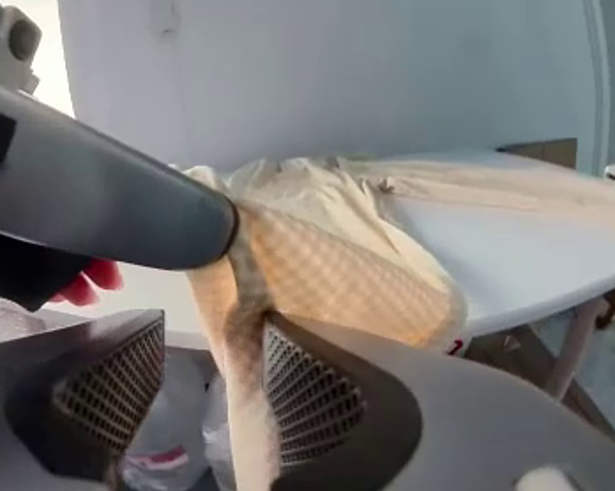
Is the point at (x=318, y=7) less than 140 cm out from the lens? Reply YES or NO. YES.
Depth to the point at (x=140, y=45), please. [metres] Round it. 0.53 m.
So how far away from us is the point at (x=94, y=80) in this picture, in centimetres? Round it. 53 cm.
